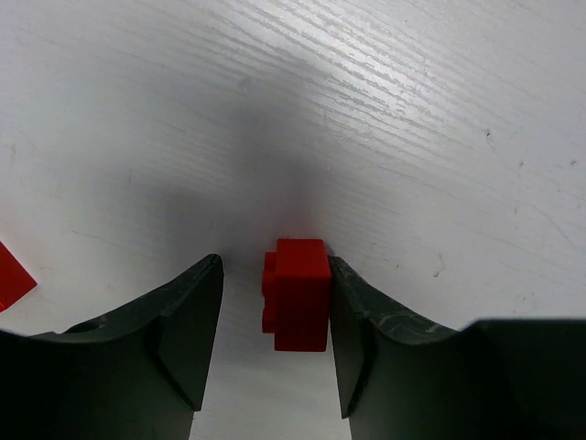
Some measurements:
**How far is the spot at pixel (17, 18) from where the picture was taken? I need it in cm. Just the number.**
12.2

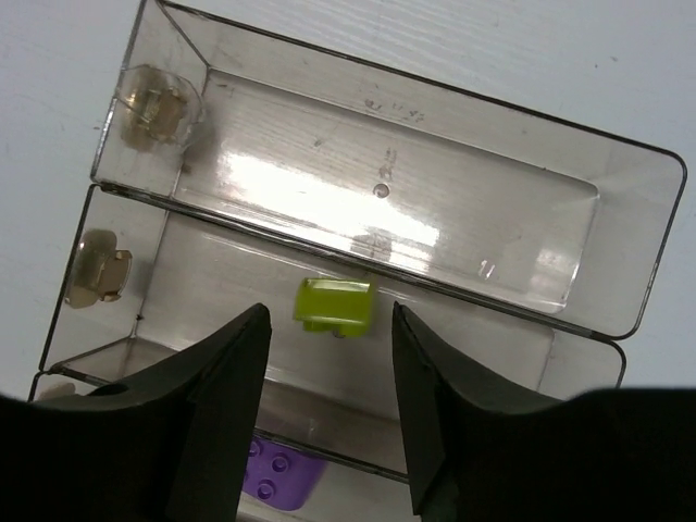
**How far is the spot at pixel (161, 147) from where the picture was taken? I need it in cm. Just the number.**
19.9

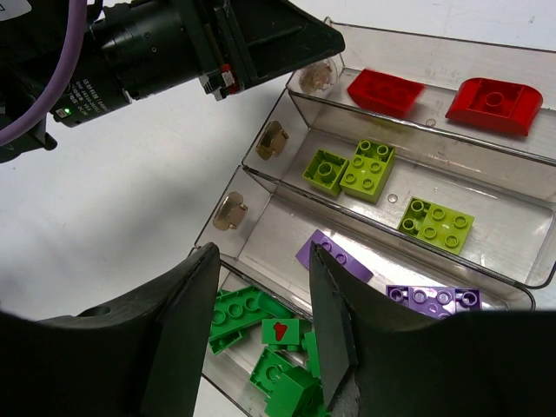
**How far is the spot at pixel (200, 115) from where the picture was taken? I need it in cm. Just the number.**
42.8

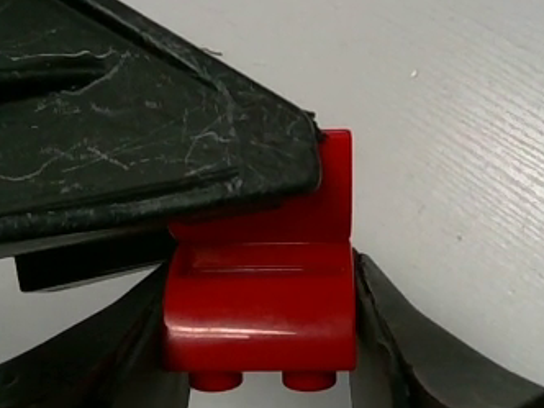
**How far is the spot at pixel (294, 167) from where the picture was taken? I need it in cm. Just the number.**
9.3

